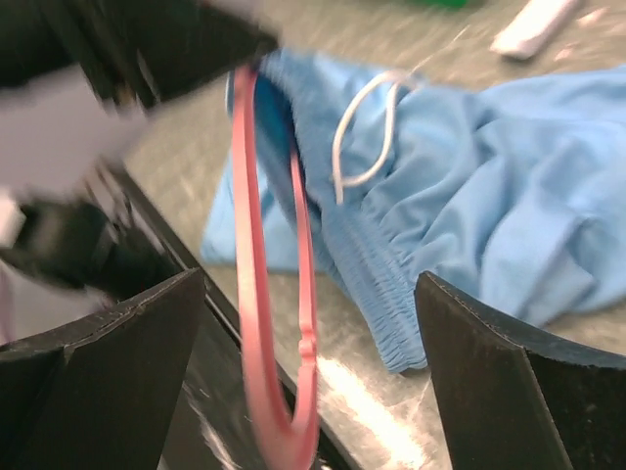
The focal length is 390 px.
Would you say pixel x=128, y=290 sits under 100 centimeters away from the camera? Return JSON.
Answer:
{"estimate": true}
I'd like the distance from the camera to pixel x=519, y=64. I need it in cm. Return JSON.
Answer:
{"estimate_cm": 35.6}
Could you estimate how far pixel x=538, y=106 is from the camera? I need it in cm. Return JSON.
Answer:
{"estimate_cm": 31.3}
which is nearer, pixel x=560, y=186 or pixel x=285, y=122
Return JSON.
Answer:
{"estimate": "pixel x=560, y=186"}
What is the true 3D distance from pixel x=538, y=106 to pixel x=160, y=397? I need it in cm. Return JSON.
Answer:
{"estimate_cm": 33.9}
